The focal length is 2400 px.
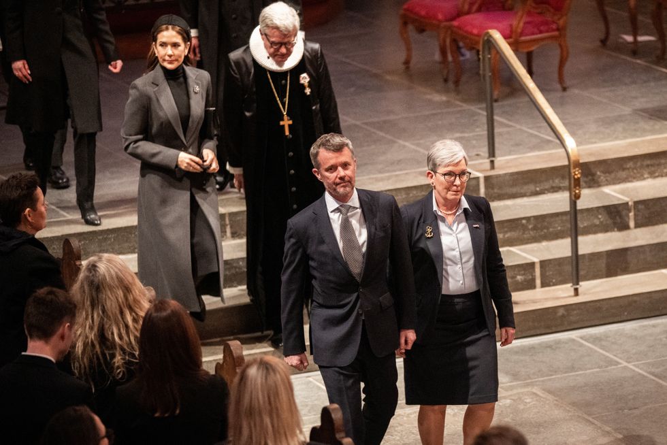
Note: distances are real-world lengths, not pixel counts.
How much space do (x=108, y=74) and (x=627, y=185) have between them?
22.7 feet

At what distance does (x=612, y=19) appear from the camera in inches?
921

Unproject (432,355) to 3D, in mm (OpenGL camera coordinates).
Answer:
(414, -557, -10039)

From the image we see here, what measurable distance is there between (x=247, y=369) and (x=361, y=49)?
15.5 m

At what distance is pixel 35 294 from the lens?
7719mm

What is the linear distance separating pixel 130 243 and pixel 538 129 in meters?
4.50

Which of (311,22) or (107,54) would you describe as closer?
(107,54)

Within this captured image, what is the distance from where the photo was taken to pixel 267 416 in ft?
23.0

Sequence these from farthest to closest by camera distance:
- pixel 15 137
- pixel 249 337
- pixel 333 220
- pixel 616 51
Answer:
pixel 616 51 > pixel 15 137 > pixel 249 337 > pixel 333 220

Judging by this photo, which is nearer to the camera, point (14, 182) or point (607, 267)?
point (14, 182)

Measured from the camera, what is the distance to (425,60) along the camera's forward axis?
70.9 ft

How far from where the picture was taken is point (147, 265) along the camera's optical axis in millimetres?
11883

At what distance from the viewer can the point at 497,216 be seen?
14680 mm

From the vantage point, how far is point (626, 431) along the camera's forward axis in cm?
1112

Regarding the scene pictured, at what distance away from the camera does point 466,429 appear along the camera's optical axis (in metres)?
10.1

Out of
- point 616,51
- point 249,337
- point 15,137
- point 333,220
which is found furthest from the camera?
point 616,51

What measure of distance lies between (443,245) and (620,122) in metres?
7.58

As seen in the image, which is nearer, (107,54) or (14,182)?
(14,182)

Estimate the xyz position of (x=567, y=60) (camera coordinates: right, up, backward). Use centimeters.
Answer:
(205, 142, -2102)

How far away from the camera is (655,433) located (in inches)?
434

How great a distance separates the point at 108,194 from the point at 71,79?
1.63 meters

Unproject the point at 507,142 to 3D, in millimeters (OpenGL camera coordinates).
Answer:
(1215, 559, -16766)

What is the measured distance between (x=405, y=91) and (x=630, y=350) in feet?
22.5
